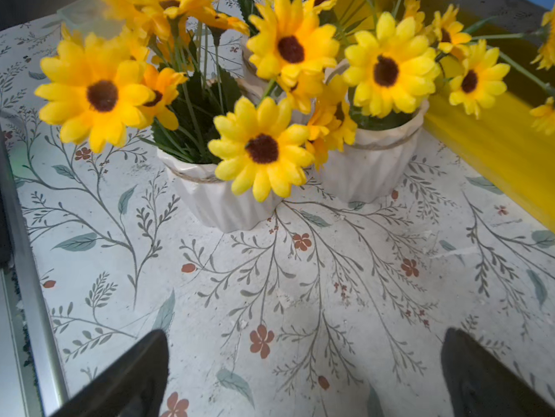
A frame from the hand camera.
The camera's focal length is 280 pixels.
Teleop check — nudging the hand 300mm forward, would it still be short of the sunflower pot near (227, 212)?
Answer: Nope.
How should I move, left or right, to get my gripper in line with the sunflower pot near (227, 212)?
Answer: Left, no doubt.
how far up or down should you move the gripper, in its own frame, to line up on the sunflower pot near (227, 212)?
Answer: It's 25mm down.
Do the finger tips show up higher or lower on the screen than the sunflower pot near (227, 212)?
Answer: In the image, the finger tips appear lower than the sunflower pot near (227, 212).
